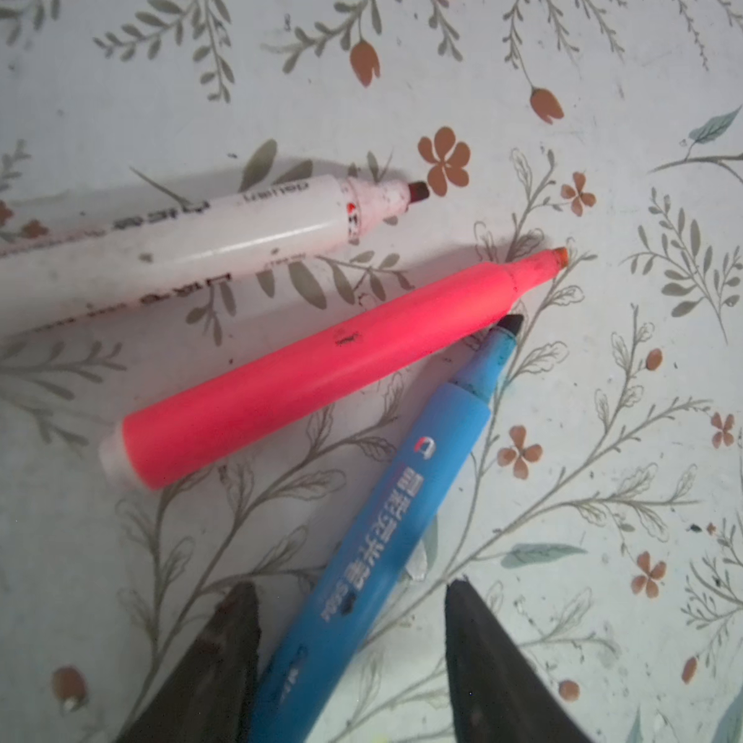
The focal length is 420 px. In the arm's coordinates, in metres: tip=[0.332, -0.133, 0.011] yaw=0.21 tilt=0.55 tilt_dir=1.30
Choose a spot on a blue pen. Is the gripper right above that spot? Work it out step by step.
Blue pen: at (344, 605)
Spot straight below the gripper: (354, 607)
Gap right in the picture ~ -0.003 m
Gap up in the picture ~ 0.002 m
Picture right, in the arm's axes = (cos(yaw), sin(yaw)) = (cos(0.21), sin(0.21)) = (0.978, 0.208)
Picture up, in the arm's axes = (-sin(yaw), cos(yaw)) = (-0.208, 0.978)
Move = gap right * picture right + gap up * picture up = -0.003 * (0.978, 0.208) + 0.002 * (-0.208, 0.978) = (-0.003, 0.001) m
Target = tip + move = (0.332, -0.133) + (-0.003, 0.001) = (0.329, -0.132) m
Length of the move = sqrt((-0.003)**2 + 0.001**2) = 0.003 m
Lined up (within 0.02 m)? 0.003 < 0.02, so yes
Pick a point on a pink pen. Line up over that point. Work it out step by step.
Pink pen: at (212, 419)
Spot straight below the gripper: (354, 607)
Gap right in the picture ~ -0.030 m
Gap up in the picture ~ 0.041 m
Picture right, in the arm's axes = (cos(yaw), sin(yaw)) = (cos(0.21), sin(0.21)) = (0.978, 0.208)
Picture up, in the arm's axes = (-sin(yaw), cos(yaw)) = (-0.208, 0.978)
Move = gap right * picture right + gap up * picture up = -0.030 * (0.978, 0.208) + 0.041 * (-0.208, 0.978) = (-0.038, 0.034) m
Target = tip + move = (0.332, -0.133) + (-0.038, 0.034) = (0.294, -0.099) m
Length of the move = sqrt((-0.038)**2 + 0.034**2) = 0.051 m
Lined up before moving (within 0.02 m)? 0.051 >= 0.02, so no
